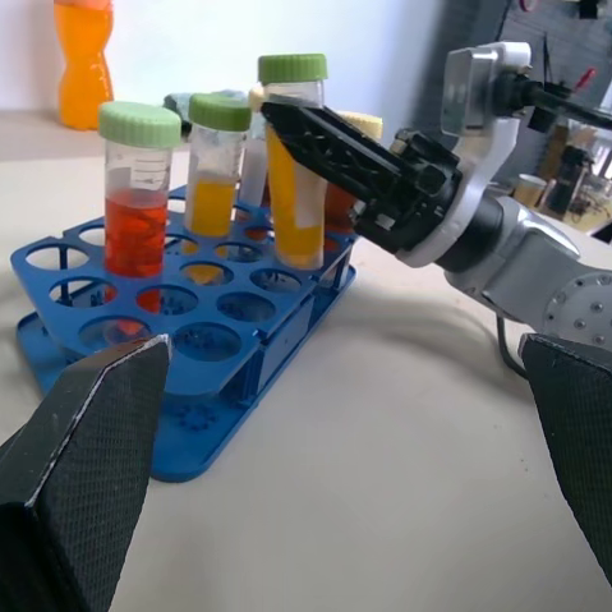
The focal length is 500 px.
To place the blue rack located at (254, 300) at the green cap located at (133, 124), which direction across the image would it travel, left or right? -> Left.
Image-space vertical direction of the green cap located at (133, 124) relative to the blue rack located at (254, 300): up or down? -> Up.
